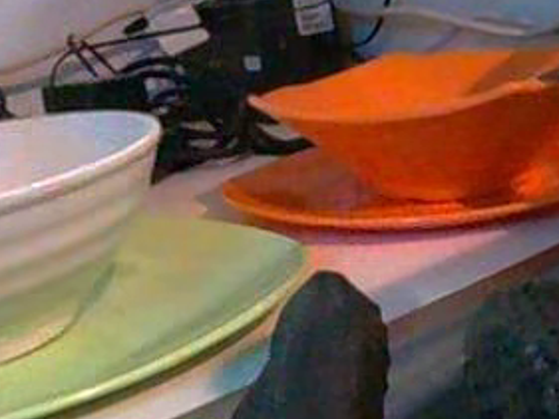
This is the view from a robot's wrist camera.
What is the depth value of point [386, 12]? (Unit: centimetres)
Along the camera's viewing axis, point [386, 12] is 68.0 cm out.
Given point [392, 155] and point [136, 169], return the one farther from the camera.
Checking point [392, 155] against point [136, 169], the farther from the camera turns out to be point [392, 155].
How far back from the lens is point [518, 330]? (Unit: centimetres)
The distance from the camera to point [518, 330] is 8.1 cm.
